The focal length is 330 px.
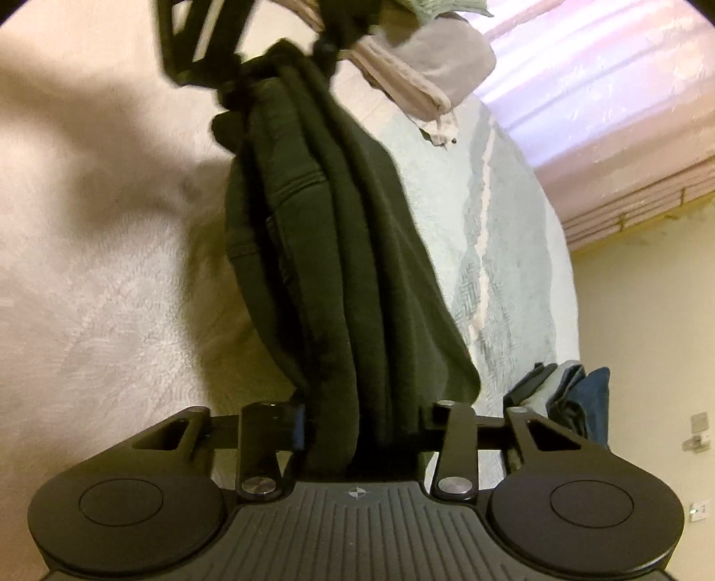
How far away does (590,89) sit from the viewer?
3.340 feet

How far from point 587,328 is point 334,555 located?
2.104 meters

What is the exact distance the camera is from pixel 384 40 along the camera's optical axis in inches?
18.64

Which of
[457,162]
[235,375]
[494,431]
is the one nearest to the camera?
[494,431]

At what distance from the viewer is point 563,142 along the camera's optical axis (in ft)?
4.294

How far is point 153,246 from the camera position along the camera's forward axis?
0.224m

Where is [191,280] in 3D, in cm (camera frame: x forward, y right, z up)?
(23.8, -11.9, 2.5)

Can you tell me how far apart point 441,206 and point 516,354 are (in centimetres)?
28.7

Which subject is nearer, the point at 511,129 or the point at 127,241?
the point at 127,241

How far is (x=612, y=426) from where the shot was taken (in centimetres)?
122.3

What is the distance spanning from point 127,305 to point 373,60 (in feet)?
1.884

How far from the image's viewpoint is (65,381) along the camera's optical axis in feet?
0.522

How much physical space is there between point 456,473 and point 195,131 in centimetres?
34.1

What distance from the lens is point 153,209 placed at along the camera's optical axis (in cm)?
23.0

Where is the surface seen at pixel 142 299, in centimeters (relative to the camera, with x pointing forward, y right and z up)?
(21.0, -14.6, 1.0)

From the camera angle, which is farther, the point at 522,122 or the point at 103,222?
the point at 522,122

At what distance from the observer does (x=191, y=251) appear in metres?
0.244
